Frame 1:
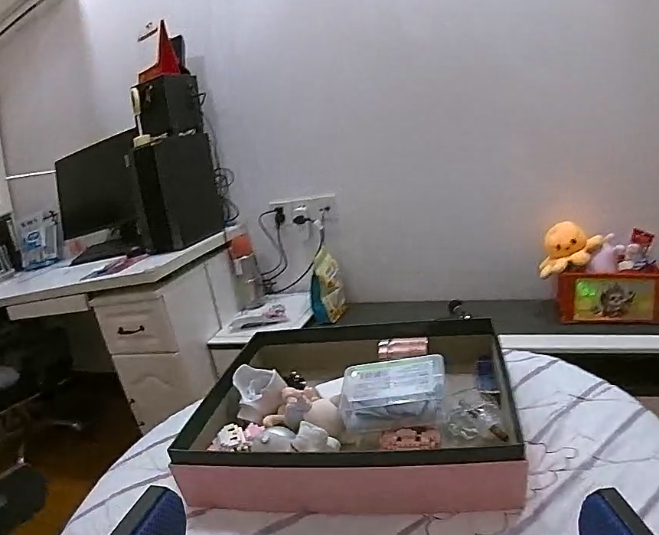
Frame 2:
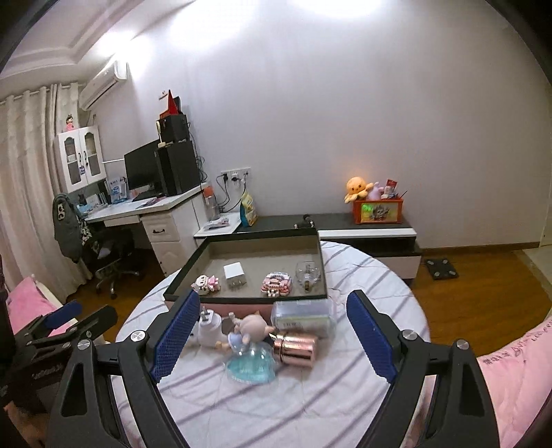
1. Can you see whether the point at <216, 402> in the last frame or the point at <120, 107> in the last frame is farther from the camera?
point at <120, 107> in the last frame
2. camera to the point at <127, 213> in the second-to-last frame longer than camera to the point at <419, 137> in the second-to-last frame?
Yes
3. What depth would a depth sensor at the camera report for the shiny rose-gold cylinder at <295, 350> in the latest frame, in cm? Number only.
24
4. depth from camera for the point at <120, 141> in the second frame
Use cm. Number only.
167
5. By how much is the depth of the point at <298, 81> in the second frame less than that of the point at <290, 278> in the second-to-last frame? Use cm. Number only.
58
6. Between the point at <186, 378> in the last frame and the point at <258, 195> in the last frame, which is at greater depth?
point at <258, 195> in the last frame
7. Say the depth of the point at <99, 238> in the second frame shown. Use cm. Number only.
146
